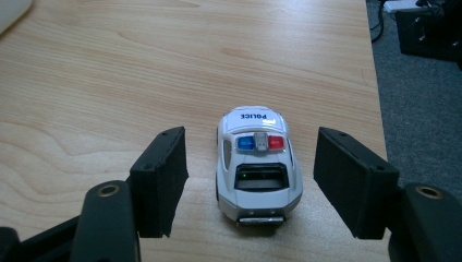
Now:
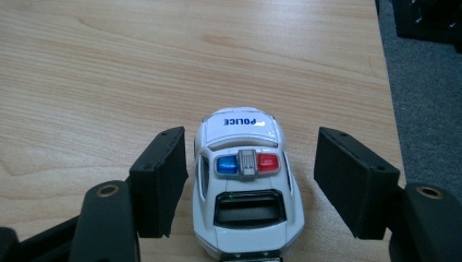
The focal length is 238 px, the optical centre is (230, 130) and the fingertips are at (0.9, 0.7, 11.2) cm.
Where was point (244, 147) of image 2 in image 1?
[257, 132]
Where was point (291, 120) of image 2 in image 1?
[294, 119]
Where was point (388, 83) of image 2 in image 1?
[377, 91]
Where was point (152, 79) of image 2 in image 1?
[179, 83]
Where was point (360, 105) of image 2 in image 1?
[352, 108]
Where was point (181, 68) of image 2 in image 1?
[204, 74]
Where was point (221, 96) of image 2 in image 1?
[237, 98]
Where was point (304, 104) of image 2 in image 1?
[305, 106]
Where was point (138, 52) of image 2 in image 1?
[168, 61]
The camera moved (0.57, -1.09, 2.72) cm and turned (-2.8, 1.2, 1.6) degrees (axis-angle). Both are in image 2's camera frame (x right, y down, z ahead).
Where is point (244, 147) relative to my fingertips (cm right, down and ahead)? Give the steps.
Same point in image 1: (257, 132)
Lens distortion: small
With the camera's turn undone = (257, 132) rotated by (2.8, -1.2, -1.6) degrees = (252, 120)
Parallax in y = 120 - 147 = -27 px
Pixels from centre = 120 - 130 = -10 px
Depth = (focal length * move down - pixels from centre * move ahead) / parallax = (238 * (-1.09) - (-10) * 2.72) / (-27) = (-259.42 - (-27.2)) / (-27) = -232.22 / (-27) = 8.6 cm
Right of the camera = (x - centre x) * depth / focal length = (244 - 230) * 8.6 / 238 = 0.5 cm
Down from the camera = (y - centre y) * depth / focal length = (147 - 130) * 8.6 / 238 = 0.6 cm
From the fingertips = (right, down, depth) - fingertips = (0.5, 0.6, 8.6) - (0.9, 0.7, 11.2) = (-0.4, -0.1, -2.6) cm
Would closing now pinch that exact spot? maybe
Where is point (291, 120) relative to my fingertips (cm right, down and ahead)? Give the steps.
Same point in image 1: (294, 119)
Lens distortion: small
With the camera's turn undone = (294, 119) rotated by (2.8, -1.2, -1.6) degrees = (288, 106)
Parallax in y = 106 - 120 = -14 px
Pixels from centre = 106 - 130 = -24 px
Depth = (focal length * move down - pixels from centre * move ahead) / parallax = (238 * (-1.09) - (-24) * 2.72) / (-14) = (-259.42 - (-65.28)) / (-14) = -194.14 / (-14) = 13.9 cm
Right of the camera = (x - centre x) * depth / focal length = (291 - 230) * 13.9 / 238 = 3.6 cm
Down from the camera = (y - centre y) * depth / focal length = (120 - 130) * 13.9 / 238 = -0.6 cm
From the fingertips = (right, down, depth) - fingertips = (3.6, -0.6, 13.9) - (0.9, 0.7, 11.2) = (2.7, -1.3, 2.7) cm
Would closing now pinch that exact spot? no
